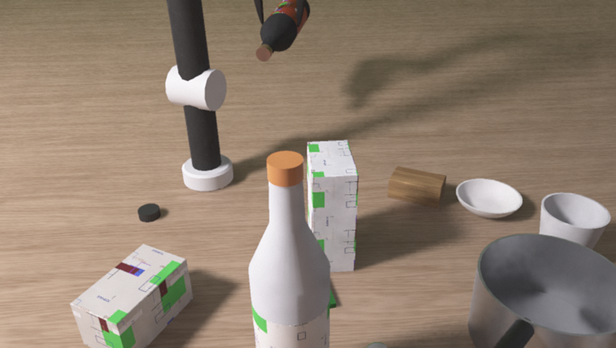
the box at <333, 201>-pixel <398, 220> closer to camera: the box at <333, 201>
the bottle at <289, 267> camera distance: 435 mm
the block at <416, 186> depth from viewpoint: 868 mm
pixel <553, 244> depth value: 652 mm
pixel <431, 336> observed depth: 633 mm
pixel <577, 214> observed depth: 755 mm
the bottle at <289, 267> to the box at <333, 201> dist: 247 mm
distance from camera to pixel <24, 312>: 677 mm
